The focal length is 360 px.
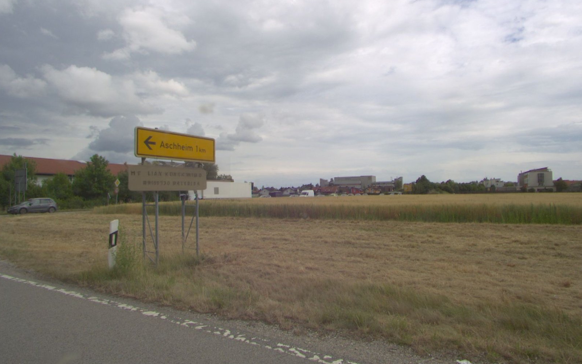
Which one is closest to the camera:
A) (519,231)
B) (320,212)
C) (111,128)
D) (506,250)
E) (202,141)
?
(111,128)

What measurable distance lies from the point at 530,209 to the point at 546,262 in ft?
35.8

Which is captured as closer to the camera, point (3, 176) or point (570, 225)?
point (570, 225)

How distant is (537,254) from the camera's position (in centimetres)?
902

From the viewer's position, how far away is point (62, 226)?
18.4 meters

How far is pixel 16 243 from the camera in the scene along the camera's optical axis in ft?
37.9

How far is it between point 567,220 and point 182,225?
60.3 feet

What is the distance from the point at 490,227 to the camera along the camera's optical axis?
15783mm

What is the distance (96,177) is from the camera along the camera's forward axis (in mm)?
55559

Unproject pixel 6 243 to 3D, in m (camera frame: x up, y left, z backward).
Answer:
(-1.90, 9.07, -11.45)

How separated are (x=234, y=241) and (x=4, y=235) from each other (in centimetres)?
917

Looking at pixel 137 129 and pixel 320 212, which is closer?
pixel 137 129

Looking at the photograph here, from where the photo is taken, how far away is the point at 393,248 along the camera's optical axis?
32.8 ft

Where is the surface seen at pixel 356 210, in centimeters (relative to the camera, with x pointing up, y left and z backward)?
(-164, -383, -2111)

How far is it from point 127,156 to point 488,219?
17024 mm

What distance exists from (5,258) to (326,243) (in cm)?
846

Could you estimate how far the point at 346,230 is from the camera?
1491cm

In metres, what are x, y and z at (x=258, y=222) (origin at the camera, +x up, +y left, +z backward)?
(-2.11, 1.79, -19.33)

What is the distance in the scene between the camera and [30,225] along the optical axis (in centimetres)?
1858

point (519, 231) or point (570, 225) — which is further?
point (570, 225)

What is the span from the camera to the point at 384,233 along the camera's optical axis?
1302 cm

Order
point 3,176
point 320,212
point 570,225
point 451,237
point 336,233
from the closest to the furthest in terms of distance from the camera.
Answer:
point 451,237, point 336,233, point 570,225, point 320,212, point 3,176

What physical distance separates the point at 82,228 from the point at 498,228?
18572mm
